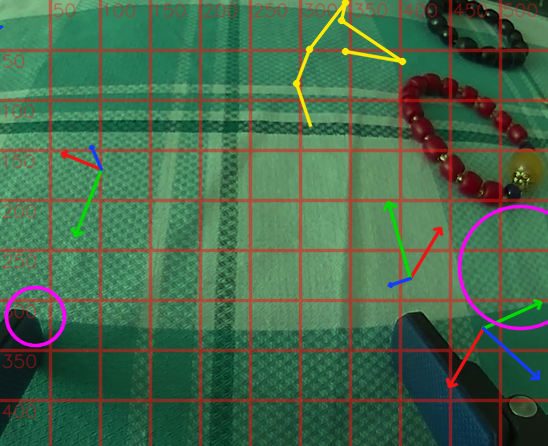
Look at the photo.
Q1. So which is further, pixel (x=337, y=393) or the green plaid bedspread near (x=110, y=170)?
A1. green plaid bedspread near (x=110, y=170)

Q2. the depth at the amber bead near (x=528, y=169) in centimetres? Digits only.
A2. 14.7

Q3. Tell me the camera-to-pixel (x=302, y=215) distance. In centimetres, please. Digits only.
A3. 13.8

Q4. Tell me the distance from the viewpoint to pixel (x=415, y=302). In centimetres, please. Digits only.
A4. 12.5

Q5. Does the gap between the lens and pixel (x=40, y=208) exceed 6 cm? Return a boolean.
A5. true

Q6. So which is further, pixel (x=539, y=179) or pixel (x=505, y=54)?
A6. pixel (x=505, y=54)

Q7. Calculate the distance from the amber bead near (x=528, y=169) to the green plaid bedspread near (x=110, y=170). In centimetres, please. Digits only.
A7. 16.2

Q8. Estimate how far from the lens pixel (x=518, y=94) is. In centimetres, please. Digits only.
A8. 19.5

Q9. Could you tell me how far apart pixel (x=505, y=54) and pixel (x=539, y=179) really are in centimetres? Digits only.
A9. 9.7

